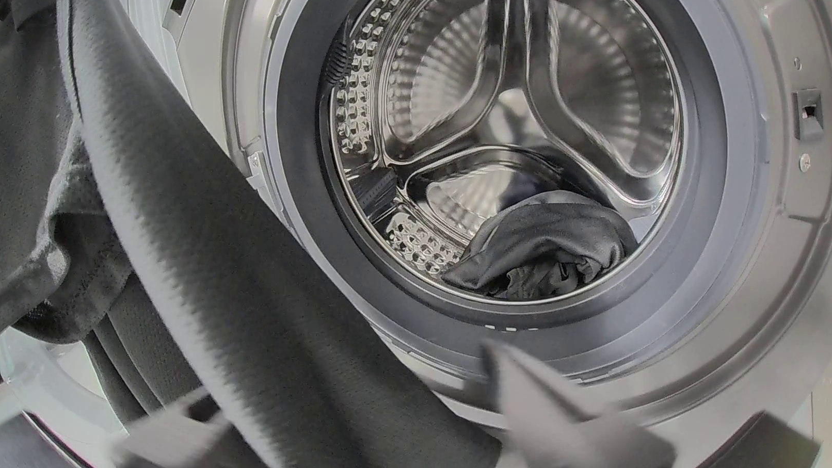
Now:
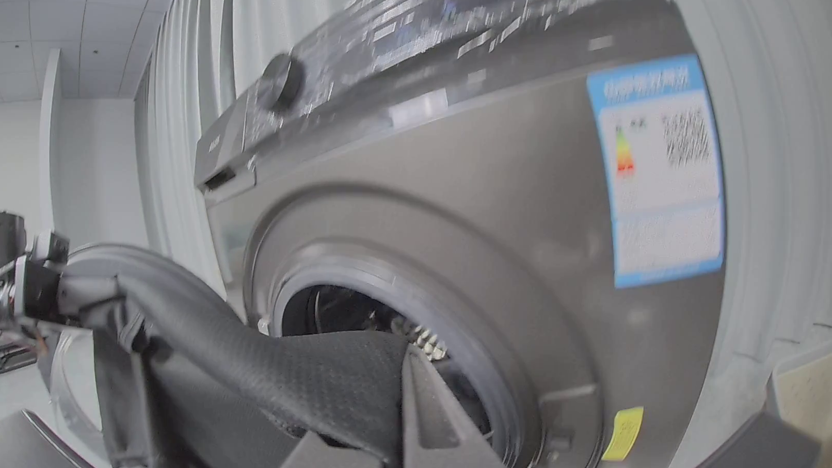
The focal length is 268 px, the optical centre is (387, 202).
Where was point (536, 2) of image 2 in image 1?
out of view
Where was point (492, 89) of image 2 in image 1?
out of view
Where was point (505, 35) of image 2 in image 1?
out of view
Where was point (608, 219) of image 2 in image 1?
out of view
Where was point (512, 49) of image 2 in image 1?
out of view
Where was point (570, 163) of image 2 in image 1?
out of view
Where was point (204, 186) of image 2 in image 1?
[171, 12]
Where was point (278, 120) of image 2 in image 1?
out of view
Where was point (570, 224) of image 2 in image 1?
out of view
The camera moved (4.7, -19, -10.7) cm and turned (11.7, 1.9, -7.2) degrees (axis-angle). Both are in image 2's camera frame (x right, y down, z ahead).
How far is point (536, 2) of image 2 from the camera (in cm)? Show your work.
Same point in image 1: out of view, so can't triangulate
Depth by eye ≈ 10.9 cm
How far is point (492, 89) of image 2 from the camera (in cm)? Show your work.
Same point in image 1: out of view, so can't triangulate
Depth by eye ≈ 14.0 cm
